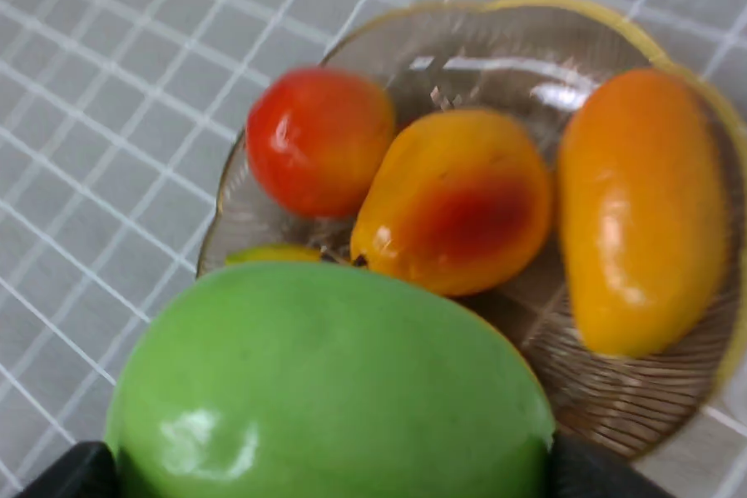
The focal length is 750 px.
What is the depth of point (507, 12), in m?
0.382
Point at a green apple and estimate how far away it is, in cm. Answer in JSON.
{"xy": [330, 420], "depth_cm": 9.1}
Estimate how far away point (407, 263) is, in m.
0.294
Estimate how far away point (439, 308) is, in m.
0.108
